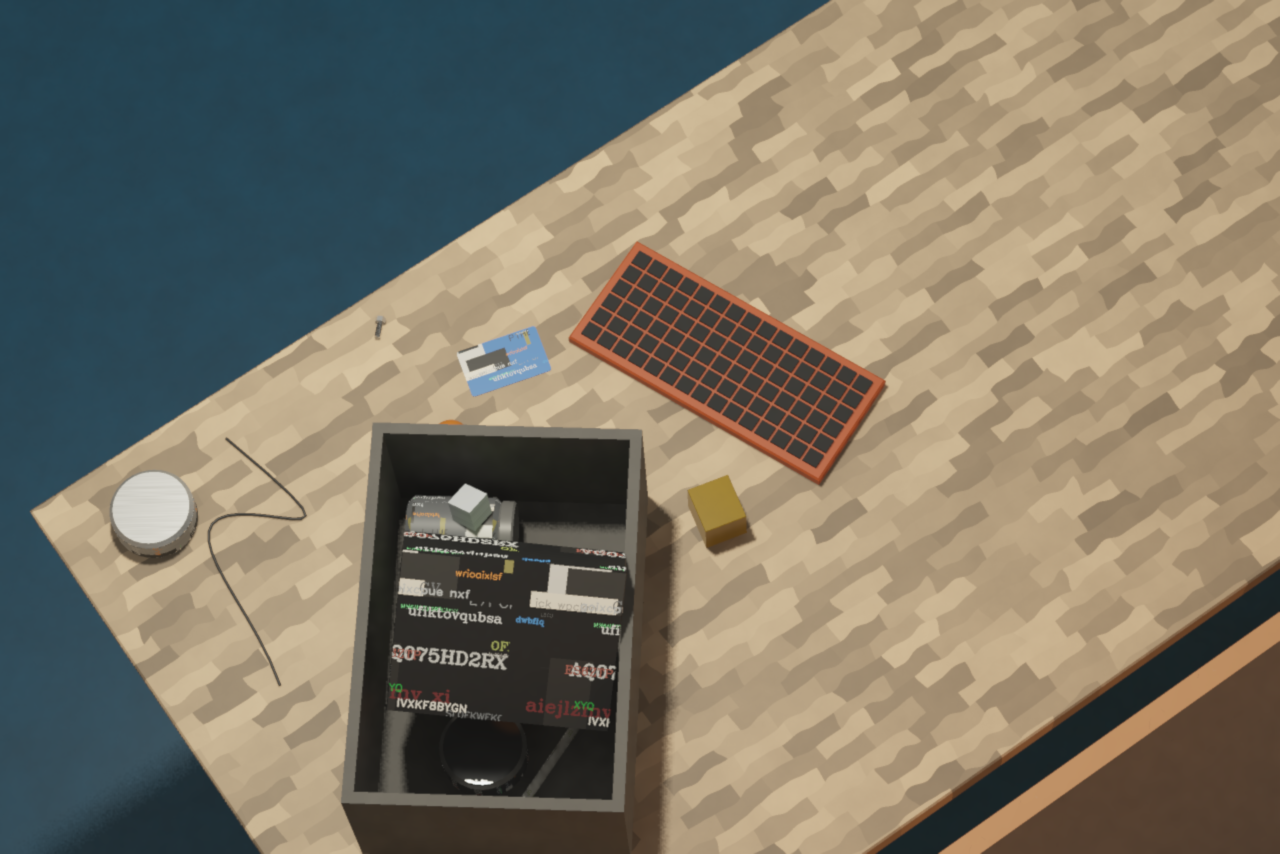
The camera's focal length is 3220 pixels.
Q1. Tell me how far into the scene the keyboard located at (727, 362) sits, measured from the camera.
A1. about 328 cm

Q2. Please tell me the depth of the box located at (506, 631) as seen from the camera.
A2. about 299 cm

Q3. Check which of the spot at (757, 446) and the spot at (1063, 785) is farther from the camera.
A3. the spot at (757, 446)

Q4. Distance from camera: which is greater, the spot at (561, 696) or the spot at (444, 235)?
A4. the spot at (444, 235)

Q5. What depth does the camera see the can located at (153, 513) at?
A5. about 322 cm

Q6. From the camera, how far is the spot at (451, 558)?
A6. about 297 cm

